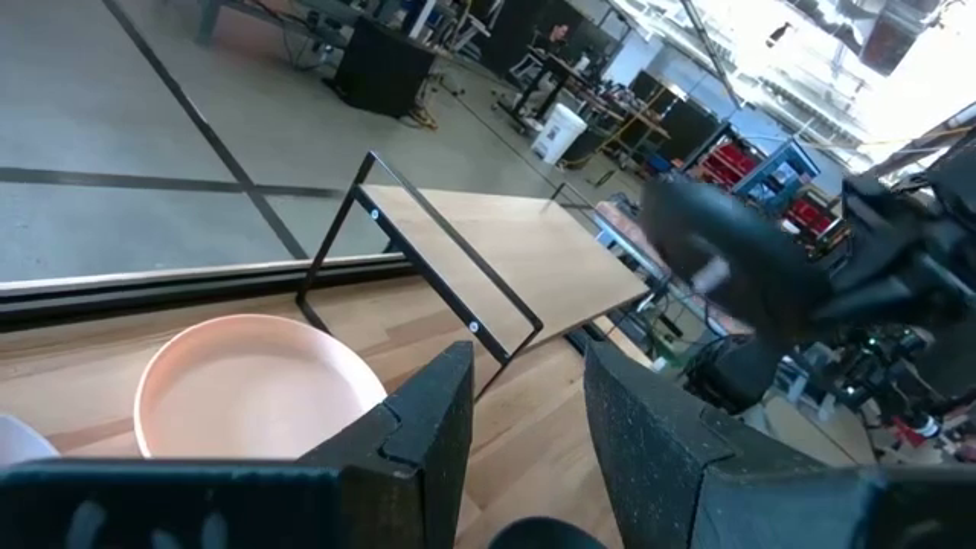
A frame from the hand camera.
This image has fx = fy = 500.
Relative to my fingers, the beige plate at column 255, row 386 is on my left.
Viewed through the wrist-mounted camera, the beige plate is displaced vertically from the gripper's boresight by 15.7 centimetres down.
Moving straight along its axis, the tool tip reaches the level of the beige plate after 23.8 centimetres.
